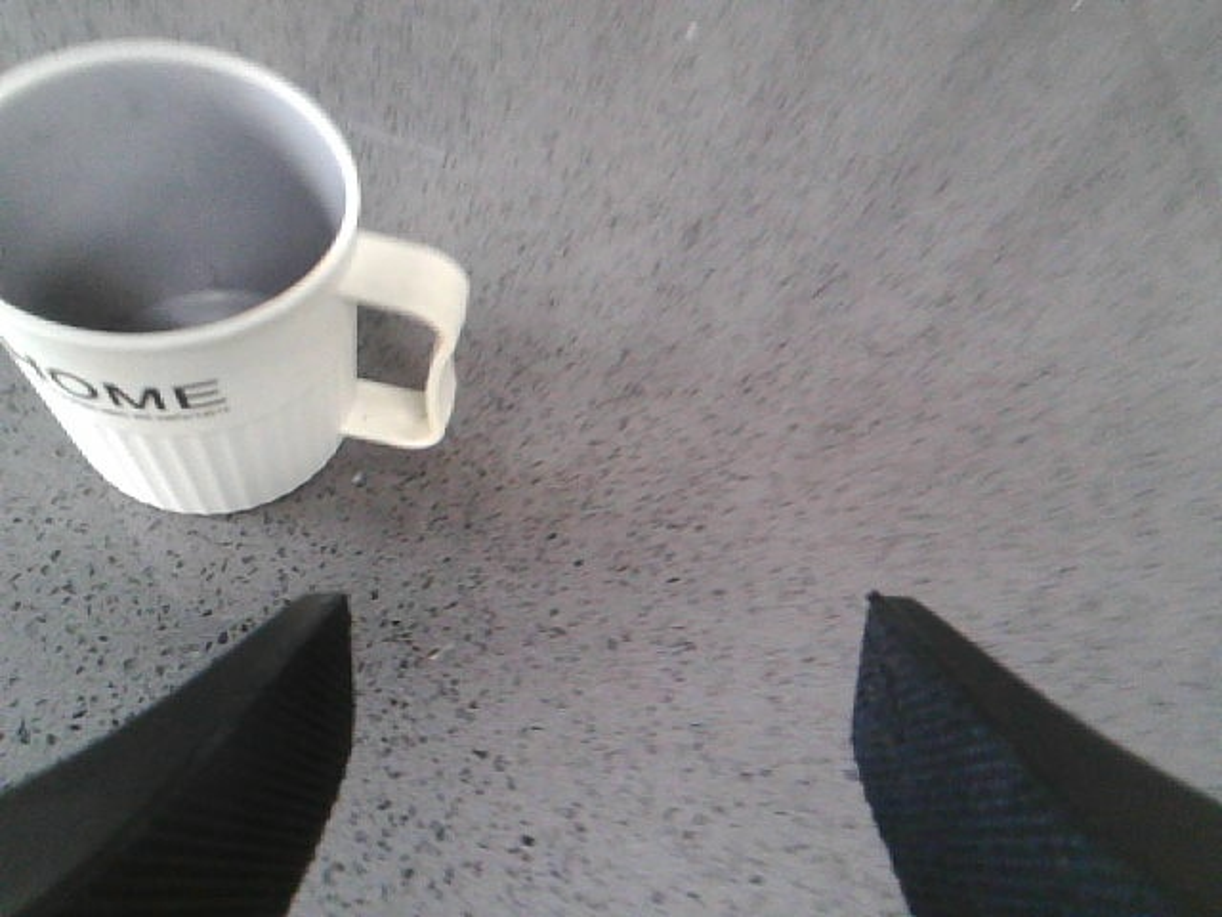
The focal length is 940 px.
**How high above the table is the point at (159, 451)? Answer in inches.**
about 1.7 inches

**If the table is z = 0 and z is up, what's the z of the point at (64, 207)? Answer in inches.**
about 2.5 inches

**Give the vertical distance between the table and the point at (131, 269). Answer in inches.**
about 0.9 inches

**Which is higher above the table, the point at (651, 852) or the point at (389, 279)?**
the point at (389, 279)

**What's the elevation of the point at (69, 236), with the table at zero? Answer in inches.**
about 2.1 inches

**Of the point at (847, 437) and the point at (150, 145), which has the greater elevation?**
the point at (150, 145)

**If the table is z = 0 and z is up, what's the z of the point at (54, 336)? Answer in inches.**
about 3.7 inches

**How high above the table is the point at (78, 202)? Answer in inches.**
about 2.4 inches

